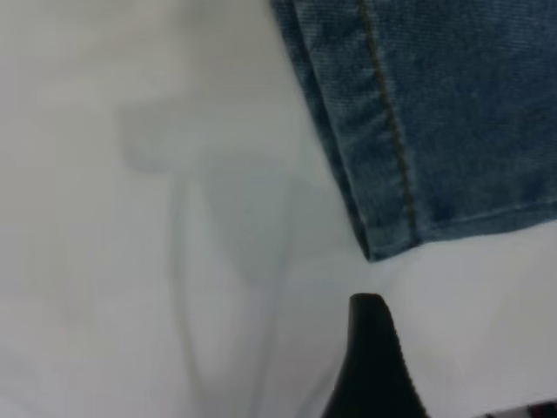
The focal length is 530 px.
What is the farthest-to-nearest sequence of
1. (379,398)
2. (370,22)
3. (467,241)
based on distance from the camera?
(467,241), (370,22), (379,398)

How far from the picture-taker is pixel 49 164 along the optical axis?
6.76 inches

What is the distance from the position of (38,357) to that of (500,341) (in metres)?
0.193

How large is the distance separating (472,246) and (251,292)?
0.085m

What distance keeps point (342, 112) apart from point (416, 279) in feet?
0.263

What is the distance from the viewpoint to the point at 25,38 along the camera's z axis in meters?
0.149

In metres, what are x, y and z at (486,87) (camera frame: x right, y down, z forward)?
(0.060, -0.038, 0.159)

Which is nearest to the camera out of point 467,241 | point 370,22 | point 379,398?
point 379,398

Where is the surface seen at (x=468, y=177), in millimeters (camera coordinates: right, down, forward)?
(60, -13, 176)

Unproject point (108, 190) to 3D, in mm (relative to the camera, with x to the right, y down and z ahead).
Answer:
(-59, -8, 178)

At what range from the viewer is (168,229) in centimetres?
18.9

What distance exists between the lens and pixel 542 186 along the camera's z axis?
7.09 inches

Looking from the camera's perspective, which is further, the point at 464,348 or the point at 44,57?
the point at 464,348

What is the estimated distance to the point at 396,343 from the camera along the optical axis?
0.103 m

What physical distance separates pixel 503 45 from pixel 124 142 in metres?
0.116

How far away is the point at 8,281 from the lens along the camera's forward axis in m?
0.198

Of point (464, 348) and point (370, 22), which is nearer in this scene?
point (370, 22)

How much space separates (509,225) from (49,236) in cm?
16.2

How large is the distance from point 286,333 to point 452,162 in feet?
0.322

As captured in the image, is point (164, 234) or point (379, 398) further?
point (164, 234)

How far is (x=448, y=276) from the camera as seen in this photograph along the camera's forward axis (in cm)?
20.7

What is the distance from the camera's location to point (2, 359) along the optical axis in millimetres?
220

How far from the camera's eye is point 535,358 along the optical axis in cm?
23.7
